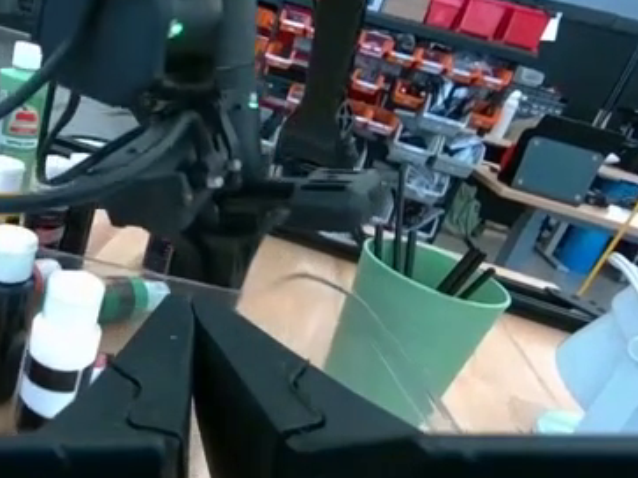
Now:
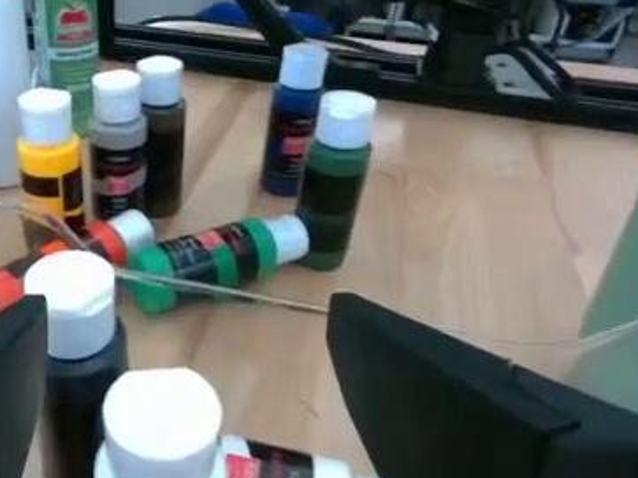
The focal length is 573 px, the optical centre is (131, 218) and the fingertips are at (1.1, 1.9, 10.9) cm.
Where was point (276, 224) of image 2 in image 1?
[151, 283]
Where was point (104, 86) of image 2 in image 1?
[48, 164]
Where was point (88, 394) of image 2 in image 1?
[11, 305]
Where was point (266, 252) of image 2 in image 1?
[140, 300]
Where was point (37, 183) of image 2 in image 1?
out of view
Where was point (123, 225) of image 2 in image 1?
[43, 263]
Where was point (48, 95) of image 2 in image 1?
[8, 161]
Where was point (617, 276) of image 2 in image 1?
[343, 326]
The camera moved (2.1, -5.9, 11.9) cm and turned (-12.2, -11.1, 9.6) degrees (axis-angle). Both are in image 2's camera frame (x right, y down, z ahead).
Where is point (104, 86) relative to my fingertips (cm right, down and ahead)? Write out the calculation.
Match in image 1: (48, 164)
Lens distortion: small
Corrected for the turn = (48, 164) rotated by (12.2, 11.1, -9.6) degrees = (140, 44)
Shift in y = 44 - 86 = -42 px
Pixels from centre = 44 - 218 = -174 px
Depth = (focal length * move down - pixels from centre * move ahead) / shift = (573 * (-5.9) - (-174) * 11.9) / (-42) = (-3380.7 - (-2070.6)) / (-42) = -1310.1 / (-42) = 31.2 cm
Right of the camera = (x - centre x) * depth / focal length = (104 - 131) * 31.2 / 573 = -1.5 cm
Down from the camera = (y - centre y) * depth / focal length = (86 - 218) * 31.2 / 573 = -7.2 cm
Offset = (right, down, depth) - fingertips = (-1.5, -7.2, 31.2) - (1.1, 1.9, 10.9) = (-2.6, -9.1, 20.3) cm
Would closing now pinch that exact spot? no
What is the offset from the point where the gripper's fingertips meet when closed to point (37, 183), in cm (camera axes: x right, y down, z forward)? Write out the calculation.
Match in image 1: out of view, so can't triangulate
Depth ~ 30.3 cm
Right of the camera = (x - centre x) * depth / focal length = (37 - 131) * 30.3 / 573 = -5.0 cm
Down from the camera = (y - centre y) * depth / focal length = (183 - 218) * 30.3 / 573 = -1.9 cm
Offset = (right, down, depth) - fingertips = (-5.0, -1.9, 30.3) - (1.1, 1.9, 10.9) = (-6.1, -3.8, 19.4) cm
Would closing now pinch that exact spot? no
